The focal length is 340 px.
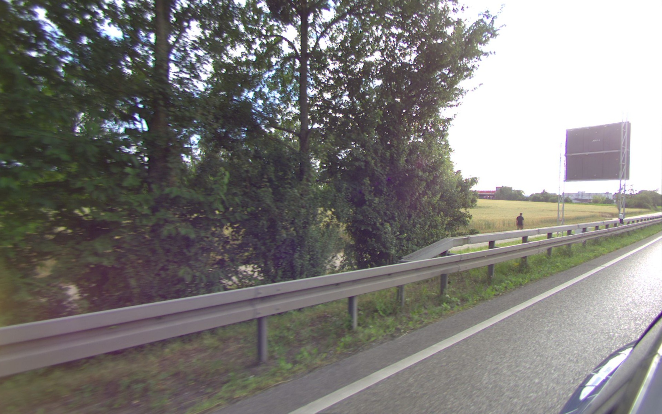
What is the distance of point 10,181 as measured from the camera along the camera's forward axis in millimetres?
4159

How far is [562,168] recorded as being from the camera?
934 inches

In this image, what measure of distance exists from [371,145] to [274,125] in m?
2.33

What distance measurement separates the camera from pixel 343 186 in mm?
7265

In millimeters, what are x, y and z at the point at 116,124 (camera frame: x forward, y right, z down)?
(4879, -3001, -1083)

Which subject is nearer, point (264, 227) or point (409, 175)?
point (264, 227)

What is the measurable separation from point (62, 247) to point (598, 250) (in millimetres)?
14669

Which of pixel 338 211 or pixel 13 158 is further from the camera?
pixel 338 211

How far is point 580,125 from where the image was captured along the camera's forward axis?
23825mm

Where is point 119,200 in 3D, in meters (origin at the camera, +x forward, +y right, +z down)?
(4.47, -2.70, -0.04)

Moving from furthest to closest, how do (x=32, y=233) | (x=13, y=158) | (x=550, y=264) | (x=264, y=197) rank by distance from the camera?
(x=550, y=264) → (x=264, y=197) → (x=32, y=233) → (x=13, y=158)

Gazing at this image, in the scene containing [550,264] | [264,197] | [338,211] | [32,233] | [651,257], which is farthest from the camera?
[651,257]

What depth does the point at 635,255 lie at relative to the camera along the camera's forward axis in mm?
10330

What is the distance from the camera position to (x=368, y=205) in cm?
779

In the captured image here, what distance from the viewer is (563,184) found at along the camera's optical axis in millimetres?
23868

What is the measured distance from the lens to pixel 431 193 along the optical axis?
29.4 ft

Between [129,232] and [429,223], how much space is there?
22.9ft

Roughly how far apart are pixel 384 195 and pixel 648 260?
298 inches

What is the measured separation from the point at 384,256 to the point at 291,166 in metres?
3.45

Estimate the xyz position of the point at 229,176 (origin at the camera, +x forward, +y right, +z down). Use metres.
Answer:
(5.94, -1.69, -0.45)

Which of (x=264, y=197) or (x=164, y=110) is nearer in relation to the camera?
(x=164, y=110)

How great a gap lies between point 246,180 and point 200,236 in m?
1.49

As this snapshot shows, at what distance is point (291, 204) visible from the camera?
609 centimetres
